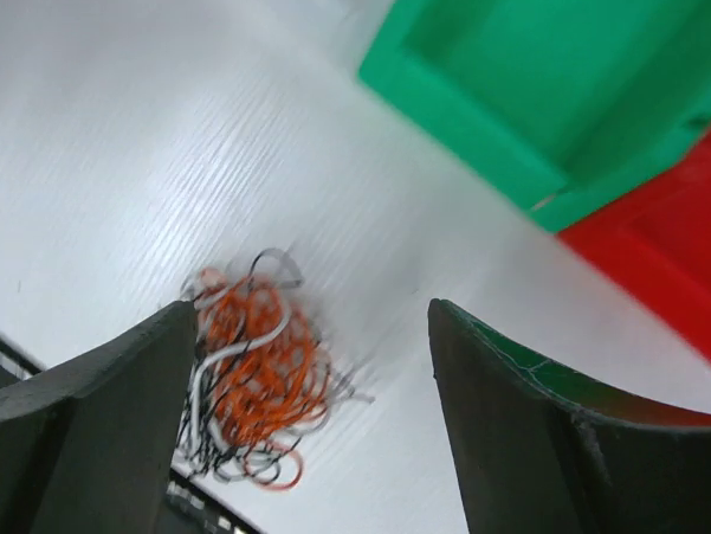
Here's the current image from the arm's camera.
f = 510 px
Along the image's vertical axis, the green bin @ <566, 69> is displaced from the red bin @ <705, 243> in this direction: up.
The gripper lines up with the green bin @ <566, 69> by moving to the right.
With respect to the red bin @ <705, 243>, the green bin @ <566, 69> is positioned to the left in the frame.
